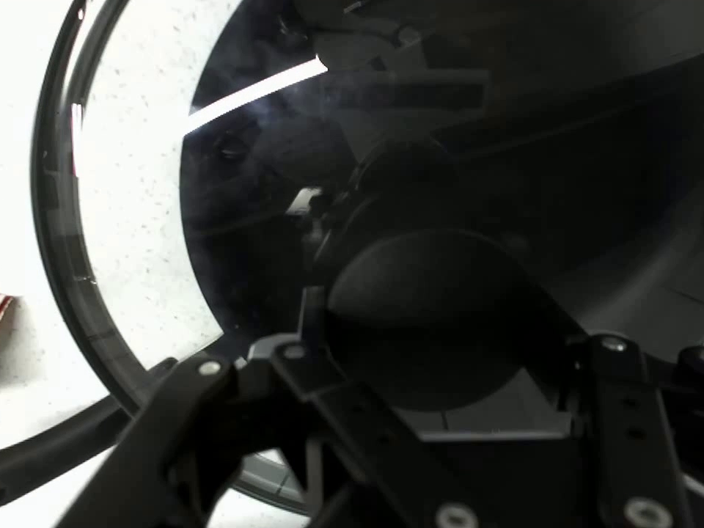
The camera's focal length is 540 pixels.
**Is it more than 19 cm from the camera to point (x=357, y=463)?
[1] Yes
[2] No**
2

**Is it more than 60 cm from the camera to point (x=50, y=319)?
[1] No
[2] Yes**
1

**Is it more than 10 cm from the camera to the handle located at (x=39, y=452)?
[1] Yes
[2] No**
1

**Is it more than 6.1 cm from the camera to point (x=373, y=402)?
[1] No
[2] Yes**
2

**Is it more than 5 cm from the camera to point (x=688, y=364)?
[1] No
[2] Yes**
2

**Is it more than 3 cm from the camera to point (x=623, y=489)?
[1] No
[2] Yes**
2

